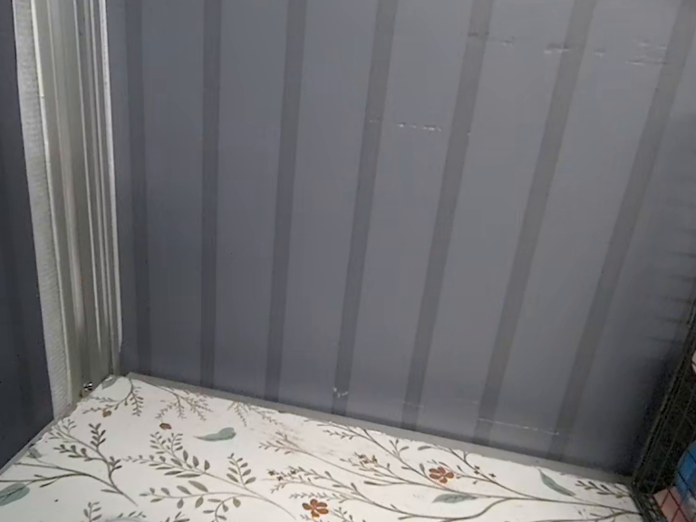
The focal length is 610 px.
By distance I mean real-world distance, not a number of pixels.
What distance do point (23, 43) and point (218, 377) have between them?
25.9cm

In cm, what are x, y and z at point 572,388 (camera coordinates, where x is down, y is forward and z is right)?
(8.8, 43.9, 15.9)

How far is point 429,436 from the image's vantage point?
432 mm

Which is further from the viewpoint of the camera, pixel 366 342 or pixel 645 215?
pixel 366 342

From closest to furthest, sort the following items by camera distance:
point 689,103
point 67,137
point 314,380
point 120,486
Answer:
point 120,486
point 689,103
point 67,137
point 314,380

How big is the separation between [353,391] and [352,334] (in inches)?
1.80

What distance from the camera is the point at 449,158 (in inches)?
16.27

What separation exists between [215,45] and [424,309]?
221 mm

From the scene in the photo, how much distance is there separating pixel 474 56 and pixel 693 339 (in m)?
0.21

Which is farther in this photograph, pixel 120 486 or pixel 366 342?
pixel 366 342

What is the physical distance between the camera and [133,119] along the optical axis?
44.4 cm

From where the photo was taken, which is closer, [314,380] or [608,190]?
[608,190]

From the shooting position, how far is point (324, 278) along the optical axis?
0.45m

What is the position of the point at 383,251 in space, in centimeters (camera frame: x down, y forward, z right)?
(-0.3, 43.7, 2.4)

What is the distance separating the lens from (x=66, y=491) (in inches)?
13.27

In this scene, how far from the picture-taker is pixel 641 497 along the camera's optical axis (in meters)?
0.39

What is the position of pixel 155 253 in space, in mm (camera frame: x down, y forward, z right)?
(-3, 469, -150)

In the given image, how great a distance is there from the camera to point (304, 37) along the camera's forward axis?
0.41 metres

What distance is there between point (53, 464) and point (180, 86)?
0.822 feet

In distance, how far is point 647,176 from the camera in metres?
0.40

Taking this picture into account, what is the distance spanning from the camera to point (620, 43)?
14.97 inches

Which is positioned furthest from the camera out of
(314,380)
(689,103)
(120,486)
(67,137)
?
(314,380)

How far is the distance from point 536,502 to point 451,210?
186 millimetres
